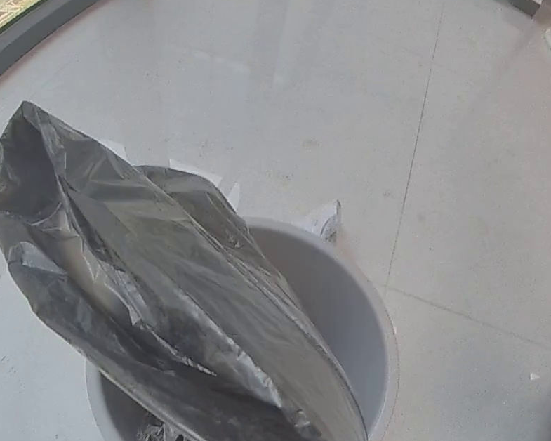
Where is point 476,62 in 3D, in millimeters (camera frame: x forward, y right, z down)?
(1090, 637, -562)

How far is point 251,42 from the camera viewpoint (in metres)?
0.900

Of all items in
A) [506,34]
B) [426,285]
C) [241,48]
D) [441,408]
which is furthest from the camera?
[506,34]

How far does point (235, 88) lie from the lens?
0.787m

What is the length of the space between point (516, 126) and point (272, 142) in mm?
736

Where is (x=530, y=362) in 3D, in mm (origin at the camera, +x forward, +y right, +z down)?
(516, 459, 242)

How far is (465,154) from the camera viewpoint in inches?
31.43

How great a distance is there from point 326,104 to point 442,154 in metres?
0.282

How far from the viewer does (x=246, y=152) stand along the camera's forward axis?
0.685 m

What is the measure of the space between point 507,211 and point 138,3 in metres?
1.085

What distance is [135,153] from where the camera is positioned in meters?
0.645

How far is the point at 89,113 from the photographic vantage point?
2.251 feet

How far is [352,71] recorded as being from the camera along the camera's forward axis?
89.9 cm

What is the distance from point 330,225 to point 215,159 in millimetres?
266

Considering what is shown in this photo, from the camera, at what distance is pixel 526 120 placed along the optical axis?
960 mm

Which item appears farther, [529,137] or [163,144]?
[529,137]

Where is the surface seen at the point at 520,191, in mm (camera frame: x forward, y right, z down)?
(768, 583, -97)

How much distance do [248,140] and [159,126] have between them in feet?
0.545

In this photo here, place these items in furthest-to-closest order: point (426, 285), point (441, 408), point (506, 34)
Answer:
point (506, 34), point (426, 285), point (441, 408)

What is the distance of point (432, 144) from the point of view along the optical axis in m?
0.795

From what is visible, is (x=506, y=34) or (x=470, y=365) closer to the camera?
(x=470, y=365)

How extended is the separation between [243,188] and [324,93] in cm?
34.0

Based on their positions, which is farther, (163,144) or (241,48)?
(241,48)
